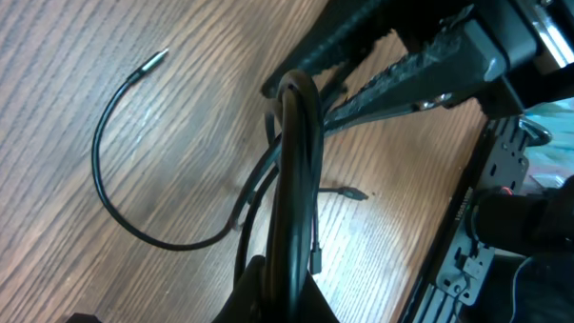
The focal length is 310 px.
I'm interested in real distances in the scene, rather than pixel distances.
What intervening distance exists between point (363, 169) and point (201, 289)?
20.3cm

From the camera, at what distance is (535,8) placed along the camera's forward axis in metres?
0.099

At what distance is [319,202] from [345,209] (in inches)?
1.26

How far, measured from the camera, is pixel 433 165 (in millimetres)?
377

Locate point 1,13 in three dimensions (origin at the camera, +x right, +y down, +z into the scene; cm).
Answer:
(-21.1, -10.9, 22.4)

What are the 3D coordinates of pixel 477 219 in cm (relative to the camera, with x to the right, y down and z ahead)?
(21.7, 6.6, 35.3)

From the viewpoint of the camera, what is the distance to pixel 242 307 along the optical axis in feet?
0.205

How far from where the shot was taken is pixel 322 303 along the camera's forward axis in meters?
0.065

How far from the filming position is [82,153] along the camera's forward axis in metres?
0.243

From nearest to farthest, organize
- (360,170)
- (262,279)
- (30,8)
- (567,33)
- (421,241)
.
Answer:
(262,279) < (567,33) < (30,8) < (360,170) < (421,241)

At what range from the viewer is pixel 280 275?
6.4 cm

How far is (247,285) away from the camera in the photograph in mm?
72

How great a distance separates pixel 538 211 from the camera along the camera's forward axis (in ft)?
0.988

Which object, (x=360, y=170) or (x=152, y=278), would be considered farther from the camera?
(x=360, y=170)

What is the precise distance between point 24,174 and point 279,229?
10.05 inches

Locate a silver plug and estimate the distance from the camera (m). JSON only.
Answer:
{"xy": [159, 56], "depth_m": 0.264}

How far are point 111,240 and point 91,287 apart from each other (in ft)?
0.130
